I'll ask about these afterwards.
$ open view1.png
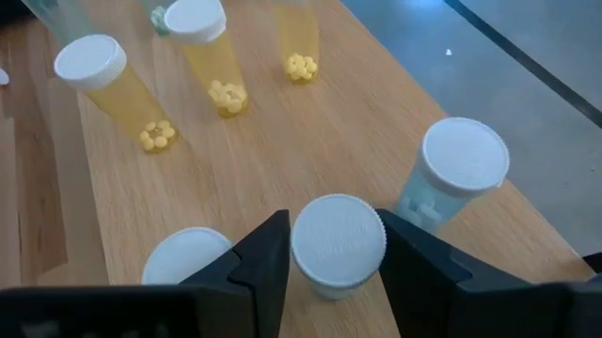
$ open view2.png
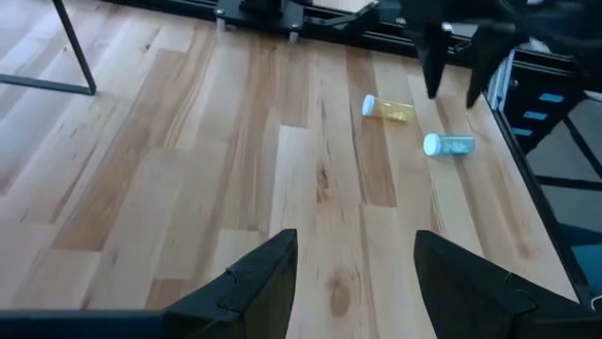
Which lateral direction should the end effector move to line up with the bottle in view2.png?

right

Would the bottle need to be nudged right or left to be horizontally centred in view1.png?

right

